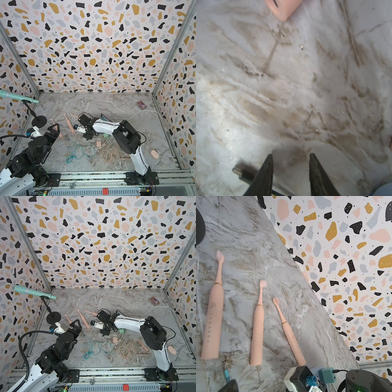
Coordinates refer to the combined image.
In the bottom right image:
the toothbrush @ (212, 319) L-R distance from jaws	16.1 cm left
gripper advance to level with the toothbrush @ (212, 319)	14.0 cm
